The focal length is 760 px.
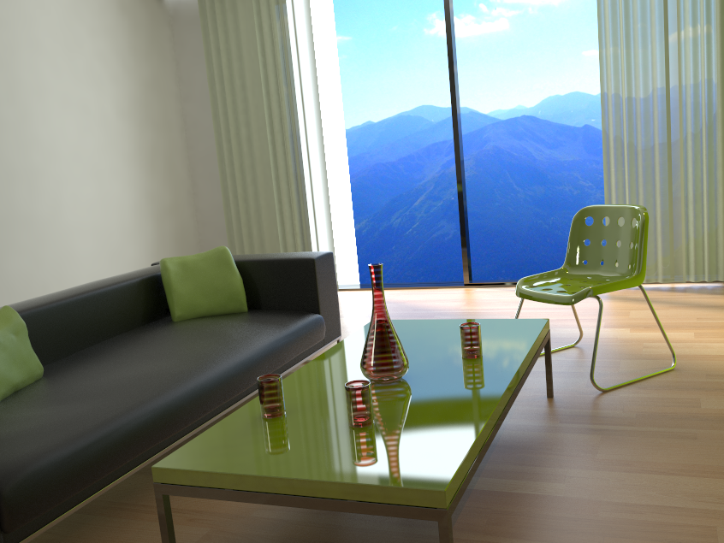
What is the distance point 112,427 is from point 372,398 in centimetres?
83

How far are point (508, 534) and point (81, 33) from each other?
4.86 m

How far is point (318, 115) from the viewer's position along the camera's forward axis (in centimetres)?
606

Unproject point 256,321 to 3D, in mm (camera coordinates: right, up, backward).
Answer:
(-509, -239, -3648)

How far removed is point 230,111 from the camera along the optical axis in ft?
20.8

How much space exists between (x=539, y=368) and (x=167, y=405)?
1891mm

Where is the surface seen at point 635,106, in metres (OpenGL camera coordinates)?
(1.88, 1.13, -5.23)

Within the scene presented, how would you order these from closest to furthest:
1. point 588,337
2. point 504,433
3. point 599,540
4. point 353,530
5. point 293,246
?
point 599,540 < point 353,530 < point 504,433 < point 588,337 < point 293,246

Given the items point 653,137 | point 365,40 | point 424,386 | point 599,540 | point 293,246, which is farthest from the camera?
point 365,40

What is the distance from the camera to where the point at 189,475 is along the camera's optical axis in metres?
1.96

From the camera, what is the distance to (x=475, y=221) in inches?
475

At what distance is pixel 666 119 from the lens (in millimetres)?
5147

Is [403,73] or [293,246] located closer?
[293,246]

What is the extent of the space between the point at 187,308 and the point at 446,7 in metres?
3.26

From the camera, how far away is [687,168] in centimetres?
518

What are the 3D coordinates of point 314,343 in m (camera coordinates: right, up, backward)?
(-0.24, -0.36, -3.75)

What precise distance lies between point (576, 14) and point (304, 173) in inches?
266

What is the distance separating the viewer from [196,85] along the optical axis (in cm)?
657

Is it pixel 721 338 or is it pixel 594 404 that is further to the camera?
pixel 721 338

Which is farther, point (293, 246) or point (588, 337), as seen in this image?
point (293, 246)

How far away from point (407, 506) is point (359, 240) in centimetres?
1037

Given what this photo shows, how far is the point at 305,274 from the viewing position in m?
3.87

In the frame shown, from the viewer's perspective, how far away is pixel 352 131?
11.8 m
